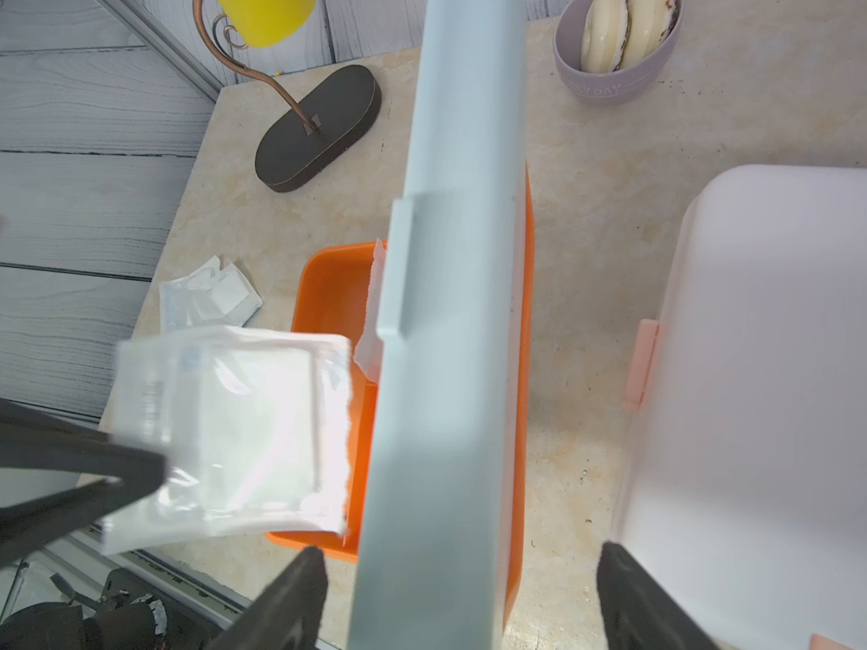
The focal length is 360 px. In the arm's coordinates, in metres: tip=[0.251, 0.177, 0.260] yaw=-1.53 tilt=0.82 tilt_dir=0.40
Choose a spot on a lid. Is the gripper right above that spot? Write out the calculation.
Lid: pixel (801, 513)
Going straight down, the gripper lands at: (563, 486)
Offset right in the image ≈ 0.107 m
Offset up in the image ≈ 0.004 m
Image right, in the arm's axes = (cos(yaw), sin(yaw)) = (cos(-1.53), sin(-1.53)) = (0.041, -0.999)
Image up, in the arm's axes = (-sin(yaw), cos(yaw)) = (0.999, 0.041)
Move = offset right × image right + offset up × image up = 0.107 × (0.041, -0.999) + 0.004 × (0.999, 0.041) = (0.008, -0.107) m
Goal = tip + move = (0.251, 0.177) + (0.008, -0.107) = (0.259, 0.070) m
Length of the move = √(0.008² + (-0.107)²) = 0.107 m
Lined up (within 0.02 m)? 0.107 ≥ 0.02, so no
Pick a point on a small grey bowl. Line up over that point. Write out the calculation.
Small grey bowl: pixel (609, 89)
Going straight down, the gripper lands at: (563, 486)
Offset right in the image ≈ 0.070 m
Offset up in the image ≈ 0.338 m
Image right, in the arm's axes = (cos(yaw), sin(yaw)) = (cos(-1.53), sin(-1.53)) = (0.041, -0.999)
Image up, in the arm's axes = (-sin(yaw), cos(yaw)) = (0.999, 0.041)
Move = offset right × image right + offset up × image up = 0.070 × (0.041, -0.999) + 0.338 × (0.999, 0.041) = (0.341, -0.056) m
Goal = tip + move = (0.251, 0.177) + (0.341, -0.056) = (0.592, 0.121) m
Length of the move = √(0.341² + (-0.056)²) = 0.346 m
Lined up already (within 0.02 m)? 0.346 ≥ 0.02, so no
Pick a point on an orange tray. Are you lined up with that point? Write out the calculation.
Orange tray: pixel (335, 278)
Going straight down, the gripper lands at: (563, 486)
Offset right in the image ≈ -0.169 m
Offset up in the image ≈ 0.158 m
Image right, in the arm's axes = (cos(yaw), sin(yaw)) = (cos(-1.53), sin(-1.53)) = (0.041, -0.999)
Image up, in the arm's axes = (-sin(yaw), cos(yaw)) = (0.999, 0.041)
Move = offset right × image right + offset up × image up = -0.169 × (0.041, -0.999) + 0.158 × (0.999, 0.041) = (0.151, 0.175) m
Goal = tip + move = (0.251, 0.177) + (0.151, 0.175) = (0.402, 0.352) m
Length of the move = √(0.151² + 0.175²) = 0.231 m
Lined up (within 0.02 m)? 0.231 ≥ 0.02, so no
